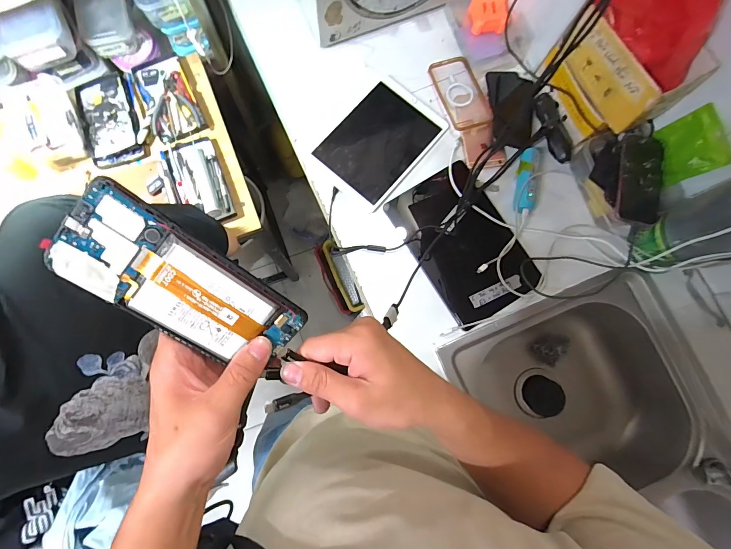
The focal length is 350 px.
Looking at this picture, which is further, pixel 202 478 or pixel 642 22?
pixel 642 22

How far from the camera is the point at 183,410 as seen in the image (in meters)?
0.228

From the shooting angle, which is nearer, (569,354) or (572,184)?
(572,184)

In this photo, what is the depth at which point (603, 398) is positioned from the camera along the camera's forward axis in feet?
2.354

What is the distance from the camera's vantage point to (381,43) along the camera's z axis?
27.65 inches

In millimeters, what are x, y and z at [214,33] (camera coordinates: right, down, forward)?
(-334, -526, 764)

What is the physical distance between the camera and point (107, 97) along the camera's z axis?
2.383ft

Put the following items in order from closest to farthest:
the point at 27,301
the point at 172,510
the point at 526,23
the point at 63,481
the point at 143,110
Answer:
the point at 172,510
the point at 27,301
the point at 63,481
the point at 526,23
the point at 143,110

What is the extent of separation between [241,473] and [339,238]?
503 mm

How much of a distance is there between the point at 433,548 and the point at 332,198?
0.553 meters

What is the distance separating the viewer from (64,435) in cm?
40.7

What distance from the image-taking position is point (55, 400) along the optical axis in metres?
0.399

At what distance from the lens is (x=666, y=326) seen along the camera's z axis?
0.631 metres

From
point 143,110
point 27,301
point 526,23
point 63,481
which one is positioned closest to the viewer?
point 27,301

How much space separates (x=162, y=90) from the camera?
738 mm

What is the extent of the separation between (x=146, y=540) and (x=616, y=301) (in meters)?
0.775

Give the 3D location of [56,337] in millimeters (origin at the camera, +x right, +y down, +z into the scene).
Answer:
(-378, 77, 402)

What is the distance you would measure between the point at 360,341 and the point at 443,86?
0.619 meters

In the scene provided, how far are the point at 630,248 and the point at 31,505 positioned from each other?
1052 mm

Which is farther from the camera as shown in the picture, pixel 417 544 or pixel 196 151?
pixel 196 151

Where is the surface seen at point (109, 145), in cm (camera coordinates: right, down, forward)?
(-54.1, -27.1, 71.5)

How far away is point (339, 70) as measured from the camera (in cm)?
70.2

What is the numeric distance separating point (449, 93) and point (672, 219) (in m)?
0.429
